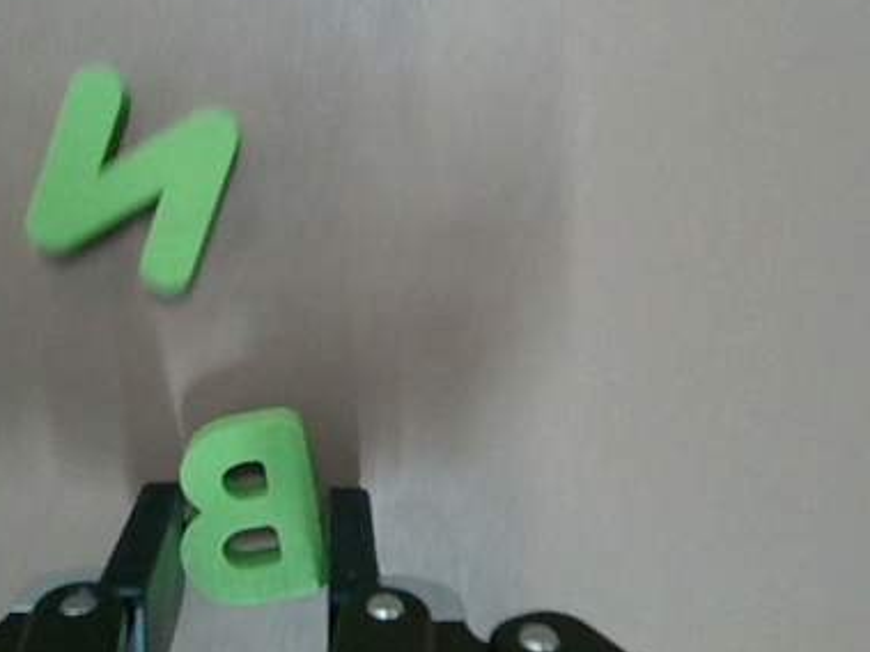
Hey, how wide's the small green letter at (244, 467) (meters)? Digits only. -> 0.021
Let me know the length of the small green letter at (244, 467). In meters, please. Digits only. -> 0.033
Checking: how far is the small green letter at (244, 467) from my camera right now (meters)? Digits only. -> 0.159
